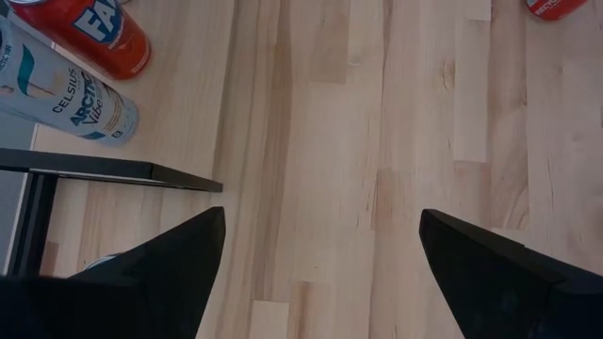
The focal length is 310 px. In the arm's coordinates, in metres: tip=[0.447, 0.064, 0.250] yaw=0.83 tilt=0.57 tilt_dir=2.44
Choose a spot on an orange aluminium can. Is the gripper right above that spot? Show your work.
Orange aluminium can: pixel (90, 26)
Going straight down, the gripper lands at: (318, 235)
Gap right in the image ≈ -0.191 m
Gap up in the image ≈ 0.168 m
Image right, in the arm's axes = (cos(yaw), sin(yaw)) = (cos(0.83), sin(0.83)) = (0.675, 0.738)
Image up, in the arm's axes = (-sin(yaw), cos(yaw)) = (-0.738, 0.675)
Move = gap right × image right + gap up × image up = -0.191 × (0.675, 0.738) + 0.168 × (-0.738, 0.675) = (-0.253, -0.028) m
Target = tip + move = (0.447, 0.064) + (-0.253, -0.028) = (0.194, 0.036) m
Distance to move = √((-0.253)² + (-0.028)²) = 0.255 m
Lined up (within 0.02 m)? 0.255 ≥ 0.02, so no
